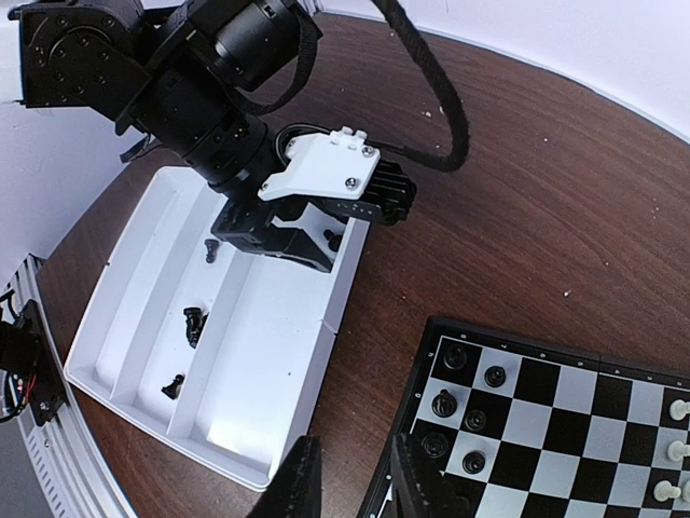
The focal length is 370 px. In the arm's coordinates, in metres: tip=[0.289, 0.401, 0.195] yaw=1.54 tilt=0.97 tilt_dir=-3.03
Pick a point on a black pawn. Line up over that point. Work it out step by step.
Black pawn: pixel (444, 405)
Where the gripper would land: (408, 451)
Gap right in the image ≈ 0.028 m
Gap up in the image ≈ 0.030 m
Image right, in the arm's axes = (cos(yaw), sin(yaw)) = (cos(1.54), sin(1.54)) = (0.031, 1.000)
Image up, in the arm's axes = (-sin(yaw), cos(yaw)) = (-1.000, 0.031)
Move = gap right × image right + gap up × image up = 0.028 × (0.031, 1.000) + 0.030 × (-1.000, 0.031) = (-0.029, 0.029) m
Target = tip + move = (0.289, 0.401) + (-0.029, 0.029) = (0.260, 0.430) m
Distance to move = √((-0.029)² + 0.029²) = 0.041 m
Lined up to begin with (within 0.02 m)? 0.041 ≥ 0.02, so no
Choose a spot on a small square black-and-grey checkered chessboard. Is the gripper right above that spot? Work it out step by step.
Small square black-and-grey checkered chessboard: pixel (574, 441)
Where the gripper would land: (408, 451)
Gap right in the image ≈ 0.120 m
Gap up in the image ≈ -0.010 m, after correcting for the viewing angle (in raw pixels, the point is above the landing spot)
Image right, in the arm's axes = (cos(yaw), sin(yaw)) = (cos(1.54), sin(1.54)) = (0.031, 1.000)
Image up, in the arm's axes = (-sin(yaw), cos(yaw)) = (-1.000, 0.031)
Move = gap right × image right + gap up × image up = 0.120 × (0.031, 1.000) + (-0.010) × (-1.000, 0.031) = (0.014, 0.120) m
Target = tip + move = (0.289, 0.401) + (0.014, 0.120) = (0.303, 0.521) m
Distance to move = √(0.014² + 0.120²) = 0.121 m
Lined up (within 0.02 m)? 0.121 ≥ 0.02, so no
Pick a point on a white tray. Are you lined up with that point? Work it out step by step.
White tray: pixel (254, 369)
Where the gripper would land: (408, 451)
Gap right in the image ≈ -0.126 m
Gap up in the image ≈ 0.070 m
Image right, in the arm's axes = (cos(yaw), sin(yaw)) = (cos(1.54), sin(1.54)) = (0.031, 1.000)
Image up, in the arm's axes = (-sin(yaw), cos(yaw)) = (-1.000, 0.031)
Move = gap right × image right + gap up × image up = -0.126 × (0.031, 1.000) + 0.070 × (-1.000, 0.031) = (-0.074, -0.124) m
Target = tip + move = (0.289, 0.401) + (-0.074, -0.124) = (0.215, 0.277) m
Distance to move = √((-0.074)² + (-0.124)²) = 0.144 m
Lined up (within 0.02 m)? 0.144 ≥ 0.02, so no
